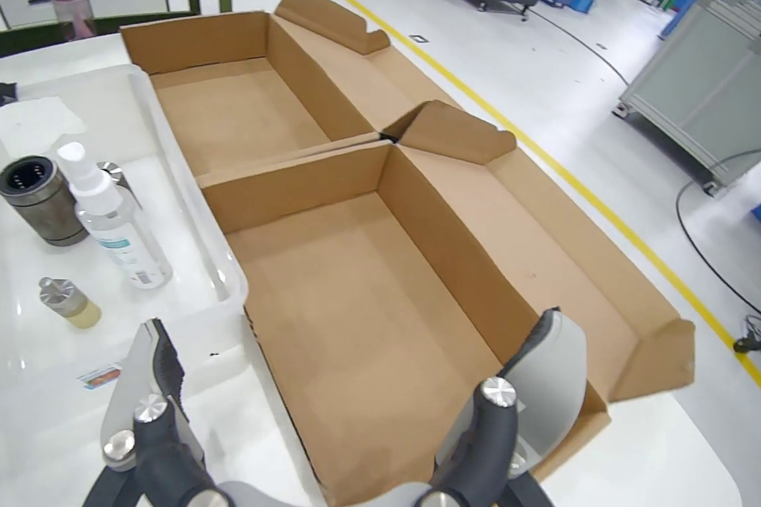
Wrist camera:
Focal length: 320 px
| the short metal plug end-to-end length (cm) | 5.5 |
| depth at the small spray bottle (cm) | 22.5 |
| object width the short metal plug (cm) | 2.6 |
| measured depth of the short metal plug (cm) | 24.5 |
